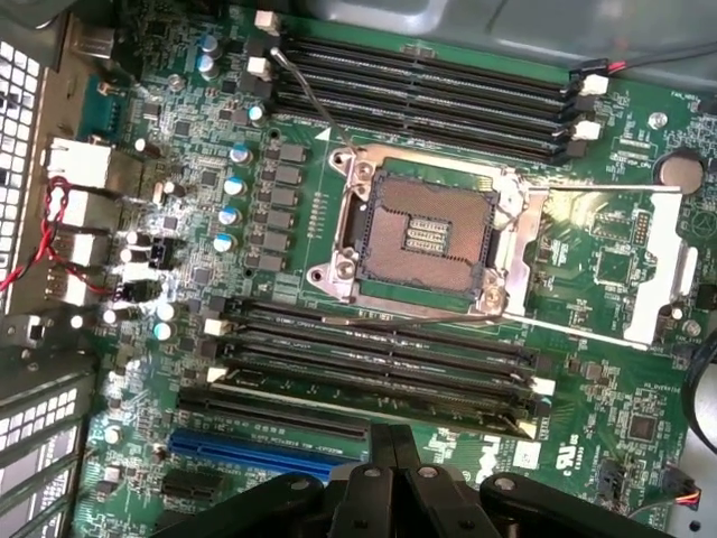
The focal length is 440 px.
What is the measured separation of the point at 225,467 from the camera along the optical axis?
21.2 cm

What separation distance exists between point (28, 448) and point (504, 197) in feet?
0.744

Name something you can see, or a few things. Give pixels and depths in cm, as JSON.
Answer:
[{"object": "open CPU socket", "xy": [431, 231], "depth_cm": 21.0}, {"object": "white clip", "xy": [542, 387], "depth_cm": 19.4}, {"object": "ram", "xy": [370, 396], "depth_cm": 20.1}]

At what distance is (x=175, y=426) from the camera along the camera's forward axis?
0.212m

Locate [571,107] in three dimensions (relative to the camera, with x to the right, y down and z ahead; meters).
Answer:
(0.097, -0.075, 0.197)

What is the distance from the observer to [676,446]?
21.2 centimetres

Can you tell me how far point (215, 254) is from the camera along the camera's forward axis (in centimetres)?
21.0

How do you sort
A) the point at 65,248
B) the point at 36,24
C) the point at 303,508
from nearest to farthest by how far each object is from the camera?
the point at 303,508
the point at 36,24
the point at 65,248

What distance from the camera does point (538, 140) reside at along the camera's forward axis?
0.208 meters

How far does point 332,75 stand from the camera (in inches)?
8.05

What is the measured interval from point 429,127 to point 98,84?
0.502ft

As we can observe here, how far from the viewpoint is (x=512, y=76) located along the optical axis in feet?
0.674

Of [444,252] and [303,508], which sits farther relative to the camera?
[444,252]

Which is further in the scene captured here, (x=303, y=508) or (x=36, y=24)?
(x=36, y=24)

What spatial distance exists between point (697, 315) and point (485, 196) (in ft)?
0.390

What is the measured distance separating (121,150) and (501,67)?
6.98 inches

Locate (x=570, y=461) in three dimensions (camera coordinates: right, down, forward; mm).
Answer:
(104, 91, 212)

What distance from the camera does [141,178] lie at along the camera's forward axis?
209 mm
